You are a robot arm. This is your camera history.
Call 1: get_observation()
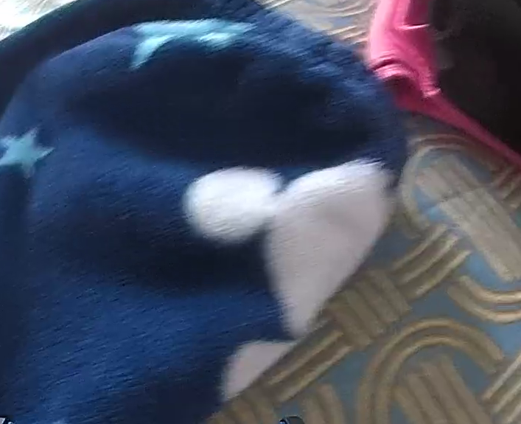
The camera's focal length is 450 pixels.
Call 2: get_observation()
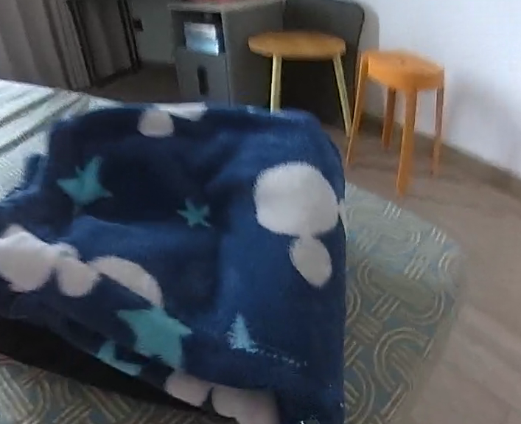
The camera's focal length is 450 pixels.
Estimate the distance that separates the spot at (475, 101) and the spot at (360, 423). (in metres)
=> around 1.688 metres
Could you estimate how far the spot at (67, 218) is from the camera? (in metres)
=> around 0.320 metres
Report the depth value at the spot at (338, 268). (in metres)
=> around 0.281 metres
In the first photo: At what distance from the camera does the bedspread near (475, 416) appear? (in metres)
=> around 0.141 metres
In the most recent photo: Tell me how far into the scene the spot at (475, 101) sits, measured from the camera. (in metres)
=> around 1.653 metres
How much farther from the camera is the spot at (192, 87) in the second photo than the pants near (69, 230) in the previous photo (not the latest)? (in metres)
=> 2.187 metres
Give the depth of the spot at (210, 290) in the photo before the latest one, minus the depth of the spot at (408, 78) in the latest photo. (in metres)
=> -1.340 metres
